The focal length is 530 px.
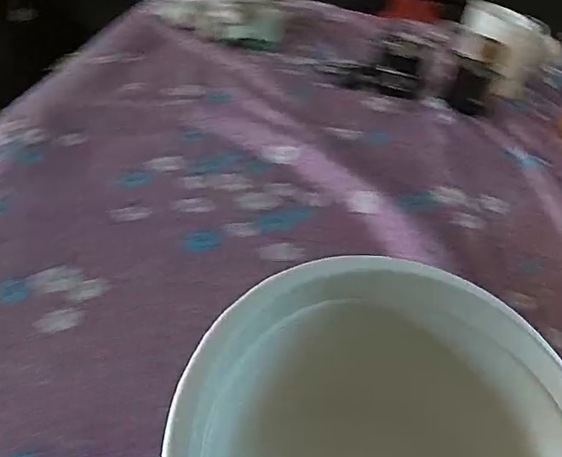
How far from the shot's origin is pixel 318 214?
399mm

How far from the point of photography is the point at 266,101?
0.528m

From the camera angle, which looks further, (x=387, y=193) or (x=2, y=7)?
(x=2, y=7)

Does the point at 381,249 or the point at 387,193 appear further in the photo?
the point at 387,193

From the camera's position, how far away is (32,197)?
1.233 ft

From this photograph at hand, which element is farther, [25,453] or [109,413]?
[109,413]

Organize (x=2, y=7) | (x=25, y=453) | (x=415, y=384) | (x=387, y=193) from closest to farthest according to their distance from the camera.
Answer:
(x=415, y=384)
(x=25, y=453)
(x=387, y=193)
(x=2, y=7)

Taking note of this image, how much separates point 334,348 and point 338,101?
43.5 cm

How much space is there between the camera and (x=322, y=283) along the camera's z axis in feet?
0.514

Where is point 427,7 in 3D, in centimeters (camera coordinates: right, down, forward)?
(38.2, -58.4, 123.9)

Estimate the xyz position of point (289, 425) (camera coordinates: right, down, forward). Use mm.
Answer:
(3, 55, 141)

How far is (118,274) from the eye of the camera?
0.328m

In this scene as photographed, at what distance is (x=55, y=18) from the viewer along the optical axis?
1.533 meters

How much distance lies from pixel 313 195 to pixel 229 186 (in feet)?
0.218

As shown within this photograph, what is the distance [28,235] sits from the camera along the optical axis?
34.4cm

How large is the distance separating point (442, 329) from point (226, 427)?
0.277 ft

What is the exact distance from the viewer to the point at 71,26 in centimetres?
154.8

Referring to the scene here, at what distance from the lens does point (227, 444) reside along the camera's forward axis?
122mm

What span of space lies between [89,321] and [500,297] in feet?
0.920

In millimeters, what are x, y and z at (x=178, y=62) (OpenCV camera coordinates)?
(-115, -201, 597)

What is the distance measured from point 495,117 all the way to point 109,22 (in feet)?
4.465

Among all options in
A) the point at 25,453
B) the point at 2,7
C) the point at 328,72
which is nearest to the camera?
the point at 25,453

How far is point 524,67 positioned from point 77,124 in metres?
0.552
